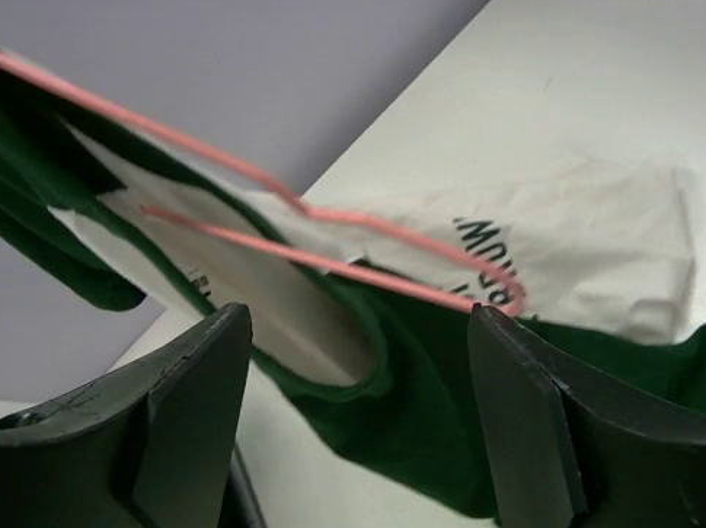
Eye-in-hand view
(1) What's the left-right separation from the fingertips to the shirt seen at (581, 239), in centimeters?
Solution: Best guess: 18.9 cm right.
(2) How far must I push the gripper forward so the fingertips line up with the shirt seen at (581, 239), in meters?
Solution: It's 0.236 m.
